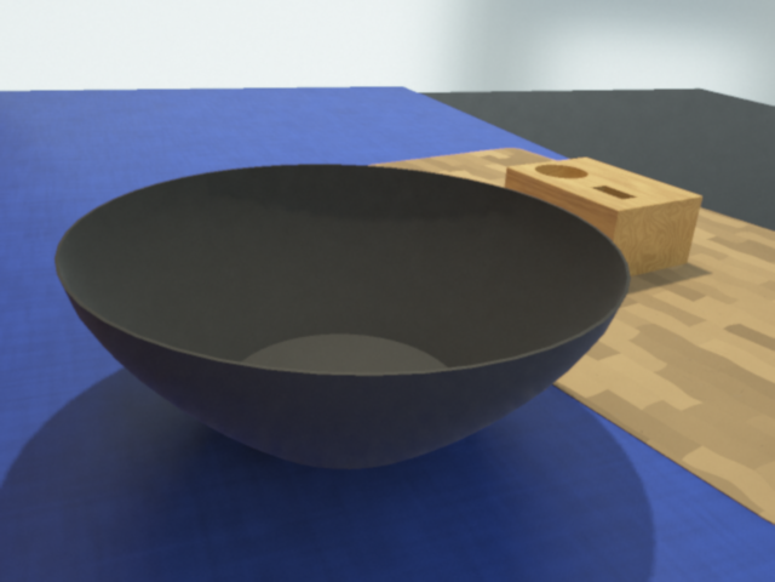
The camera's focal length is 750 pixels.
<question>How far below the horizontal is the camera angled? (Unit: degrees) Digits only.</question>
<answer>24</answer>
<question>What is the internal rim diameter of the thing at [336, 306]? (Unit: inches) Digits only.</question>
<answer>10.0</answer>
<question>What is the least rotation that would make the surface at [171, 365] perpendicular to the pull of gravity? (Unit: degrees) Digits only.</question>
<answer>74</answer>
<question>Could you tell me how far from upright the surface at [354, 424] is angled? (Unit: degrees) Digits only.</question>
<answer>32</answer>
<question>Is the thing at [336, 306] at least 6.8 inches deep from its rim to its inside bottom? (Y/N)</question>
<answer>N.</answer>
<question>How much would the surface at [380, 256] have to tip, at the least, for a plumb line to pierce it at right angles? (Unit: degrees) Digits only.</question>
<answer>50</answer>
